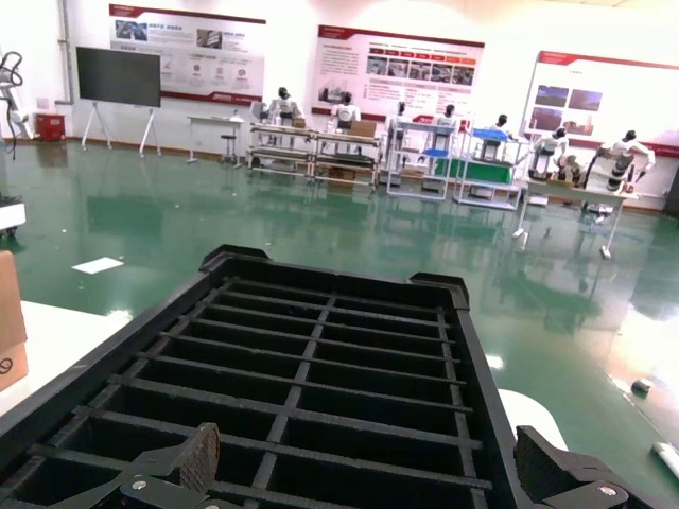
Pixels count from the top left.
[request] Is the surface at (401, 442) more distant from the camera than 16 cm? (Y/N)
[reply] Y
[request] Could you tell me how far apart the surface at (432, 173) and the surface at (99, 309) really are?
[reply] 477.8 cm
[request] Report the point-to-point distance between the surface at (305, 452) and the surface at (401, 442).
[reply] 7.6 cm
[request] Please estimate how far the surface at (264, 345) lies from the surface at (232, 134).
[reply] 643.2 cm
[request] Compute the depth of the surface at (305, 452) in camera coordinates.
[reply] 29.6 cm
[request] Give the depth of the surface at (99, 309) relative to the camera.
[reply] 214.0 cm
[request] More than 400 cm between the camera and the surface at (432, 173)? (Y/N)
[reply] Y
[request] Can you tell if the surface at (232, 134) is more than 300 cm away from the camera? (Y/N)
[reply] Y
